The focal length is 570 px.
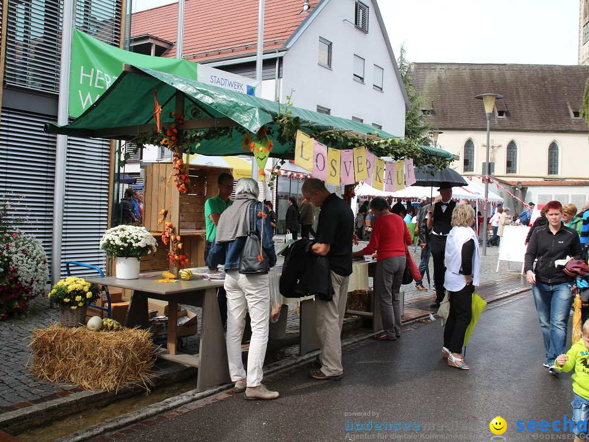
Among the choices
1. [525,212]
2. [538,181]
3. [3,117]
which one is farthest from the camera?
[538,181]

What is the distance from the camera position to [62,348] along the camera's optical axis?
17.1ft

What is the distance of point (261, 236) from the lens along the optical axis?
5152 millimetres

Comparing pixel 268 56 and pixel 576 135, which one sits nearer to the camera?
pixel 268 56

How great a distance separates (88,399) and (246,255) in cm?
178

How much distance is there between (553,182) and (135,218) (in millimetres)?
41276

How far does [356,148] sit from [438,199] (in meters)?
3.98

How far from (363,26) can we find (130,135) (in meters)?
23.1

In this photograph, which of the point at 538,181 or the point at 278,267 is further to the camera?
the point at 538,181

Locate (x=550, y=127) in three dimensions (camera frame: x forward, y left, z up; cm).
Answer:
(5194, -2336, 848)

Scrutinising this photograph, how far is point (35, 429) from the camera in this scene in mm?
4424

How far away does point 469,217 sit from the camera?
6.21m

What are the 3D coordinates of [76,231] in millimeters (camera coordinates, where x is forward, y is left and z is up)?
(9594, 3641, -169)

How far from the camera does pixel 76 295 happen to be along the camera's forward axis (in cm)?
575

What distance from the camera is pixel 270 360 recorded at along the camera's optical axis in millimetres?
6507

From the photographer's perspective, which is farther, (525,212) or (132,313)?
(525,212)

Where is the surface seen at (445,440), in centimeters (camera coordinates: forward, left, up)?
(438, -116, -168)

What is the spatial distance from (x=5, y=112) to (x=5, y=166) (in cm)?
81

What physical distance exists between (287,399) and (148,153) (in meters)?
18.2

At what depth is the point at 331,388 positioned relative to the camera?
5.52 metres

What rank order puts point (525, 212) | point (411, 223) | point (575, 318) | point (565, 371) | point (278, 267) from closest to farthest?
point (565, 371) < point (575, 318) < point (278, 267) < point (411, 223) < point (525, 212)

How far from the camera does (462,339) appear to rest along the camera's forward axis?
6.26 metres

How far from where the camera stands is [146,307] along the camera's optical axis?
6256 millimetres
